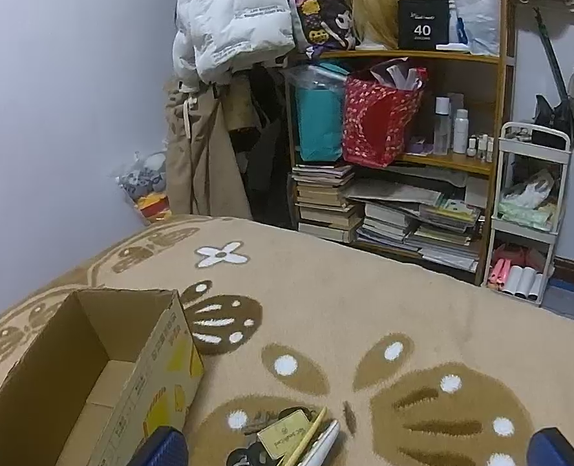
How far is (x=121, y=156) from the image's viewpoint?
145.3cm

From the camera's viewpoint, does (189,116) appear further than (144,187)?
No

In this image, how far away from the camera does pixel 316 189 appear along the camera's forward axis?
1.336 metres

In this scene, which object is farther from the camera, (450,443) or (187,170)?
(187,170)

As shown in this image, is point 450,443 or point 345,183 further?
point 345,183

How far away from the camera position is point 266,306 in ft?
1.670

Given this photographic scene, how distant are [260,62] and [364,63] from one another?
307mm

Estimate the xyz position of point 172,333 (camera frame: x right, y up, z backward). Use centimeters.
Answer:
(-10.9, -8.8, -35.3)

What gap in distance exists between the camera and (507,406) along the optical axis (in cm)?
31.1

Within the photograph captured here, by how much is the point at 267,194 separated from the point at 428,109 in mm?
701

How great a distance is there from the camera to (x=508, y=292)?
3.377 ft

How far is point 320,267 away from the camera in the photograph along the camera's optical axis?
589 millimetres

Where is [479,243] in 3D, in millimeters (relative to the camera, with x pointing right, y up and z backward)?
(580, -18, -1112)

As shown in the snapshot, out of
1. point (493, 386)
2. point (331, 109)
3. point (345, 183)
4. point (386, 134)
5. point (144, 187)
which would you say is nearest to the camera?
point (493, 386)

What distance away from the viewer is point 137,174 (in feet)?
4.697

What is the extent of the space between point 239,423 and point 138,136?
4.526ft

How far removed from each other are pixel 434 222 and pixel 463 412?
0.912 m

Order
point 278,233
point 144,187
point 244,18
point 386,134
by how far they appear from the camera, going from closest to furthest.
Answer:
point 278,233
point 244,18
point 386,134
point 144,187

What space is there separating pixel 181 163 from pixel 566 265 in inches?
55.23

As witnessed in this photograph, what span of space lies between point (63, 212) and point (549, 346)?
58.80 inches

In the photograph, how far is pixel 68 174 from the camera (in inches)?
51.54

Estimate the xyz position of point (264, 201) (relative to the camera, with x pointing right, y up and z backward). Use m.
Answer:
(-0.091, 0.122, -1.564)

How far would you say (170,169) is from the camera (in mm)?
1418
